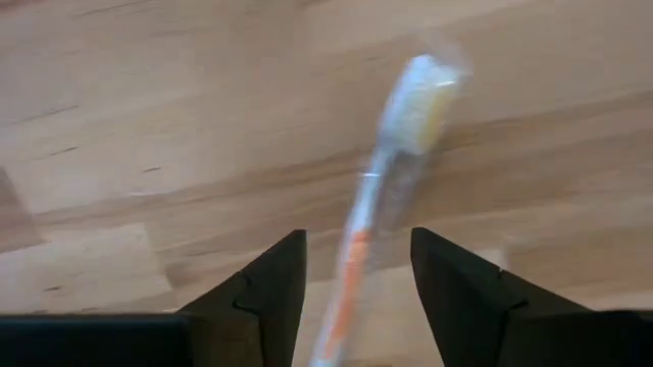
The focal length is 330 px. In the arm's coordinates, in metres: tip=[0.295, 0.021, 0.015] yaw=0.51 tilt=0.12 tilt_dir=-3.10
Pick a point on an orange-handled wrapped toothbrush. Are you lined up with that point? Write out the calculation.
Orange-handled wrapped toothbrush: pixel (364, 204)
Where the gripper would land: (366, 208)
Error right in the image ≈ 0.000 m
Error up in the image ≈ 0.001 m
Image right, in the arm's axes = (cos(yaw), sin(yaw)) = (cos(0.51), sin(0.51)) = (0.873, 0.488)
Image up, in the arm's axes = (-sin(yaw), cos(yaw)) = (-0.488, 0.873)
Move = error right × image right + error up × image up = 0.000 × (0.873, 0.488) + 0.001 × (-0.488, 0.873) = (0.000, 0.001) m
New position = tip + move = (0.295, 0.021) + (0.000, 0.001) = (0.295, 0.022) m
Distance to move = √(0.000² + 0.001²) = 0.001 m
Lined up (within 0.02 m)? 0.001 < 0.02, so yes
